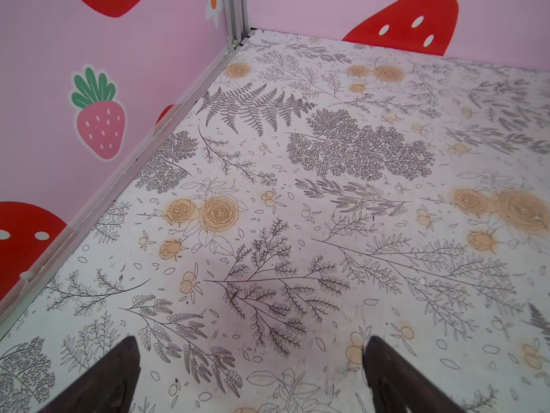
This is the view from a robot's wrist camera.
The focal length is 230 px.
Q: Tell me if the spot at pixel (38,306) is nearer to the camera than 0.33m.
A: yes
Q: Would you say the spot at pixel (361,52) sits under 0.2m away from the camera?
A: no
Q: camera distance: the spot at pixel (59,372) less than the spot at pixel (318,101)?
A: yes
Q: The spot at pixel (376,297) is how far from the camera?
A: Maybe 0.187m.
Q: Quick sanity check: the spot at pixel (430,46) more than 0.5m out from the camera?
A: no
